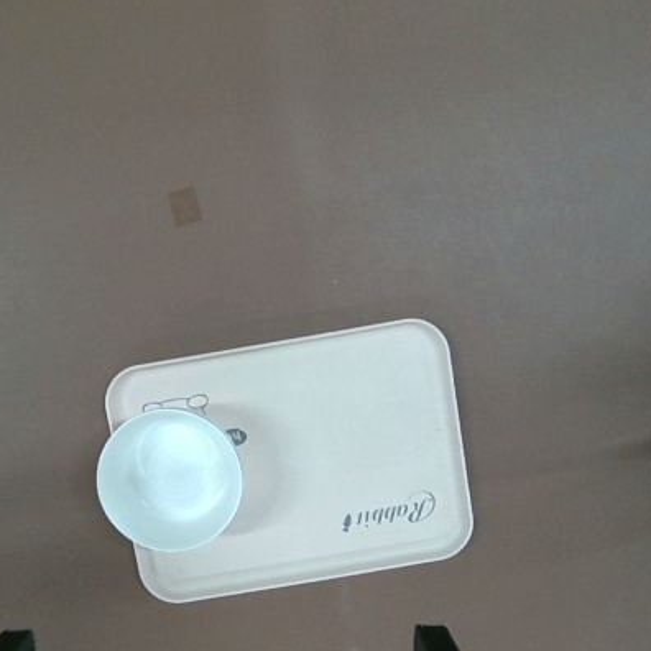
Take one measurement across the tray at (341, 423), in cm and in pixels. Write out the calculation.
True span ≈ 22.0 cm
Edges: (271, 344), (312, 580)
Span in the image = √((312 − 271)² + (580 − 344)²) = 240 px
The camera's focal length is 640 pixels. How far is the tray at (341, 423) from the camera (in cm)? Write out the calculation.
Distance from the camera = focal length × true span ÷ span in the image = 640 × 22.0 ÷ 240 = 58.7 cm
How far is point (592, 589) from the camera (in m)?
0.59
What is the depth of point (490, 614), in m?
0.59
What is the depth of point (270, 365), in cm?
56.5
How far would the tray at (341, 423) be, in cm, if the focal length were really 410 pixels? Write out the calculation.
Distance from the camera = focal length × true span ÷ span in the image = 410 × 22.0 ÷ 240 = 37.6 cm
